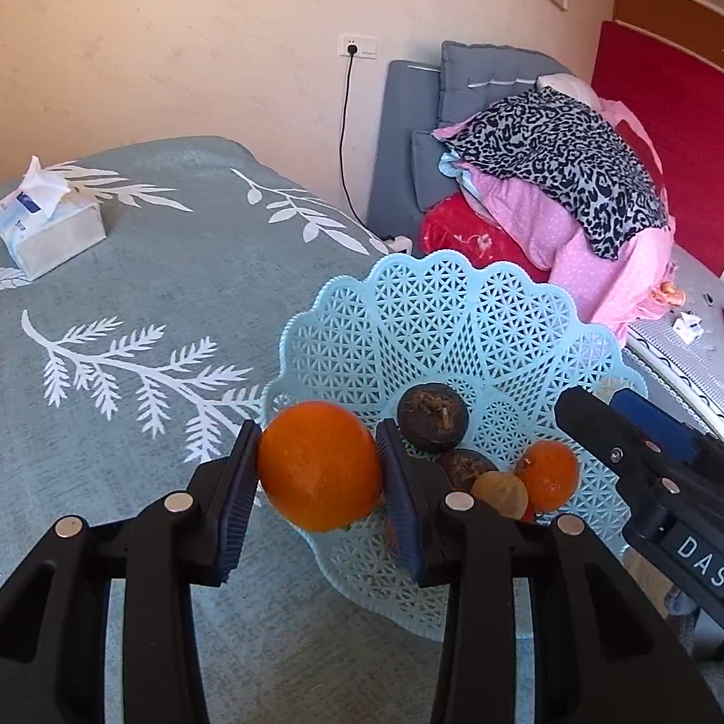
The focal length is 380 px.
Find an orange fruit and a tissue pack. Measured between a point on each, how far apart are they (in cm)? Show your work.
Orange fruit: pixel (317, 453), depth ≈ 10.1 cm
Tissue pack: pixel (47, 222), depth ≈ 25.8 cm
Difference in the image plane ≈ 26.9 cm
Depth difference = 25.8 − 10.1 = 15.7 cm
Straight-line distance = √(difference in the image plane² + depth difference²) = √(26.9² + 15.7²) = 31.1 cm
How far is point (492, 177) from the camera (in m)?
1.16
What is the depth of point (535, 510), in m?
0.16
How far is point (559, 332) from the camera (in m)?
0.21
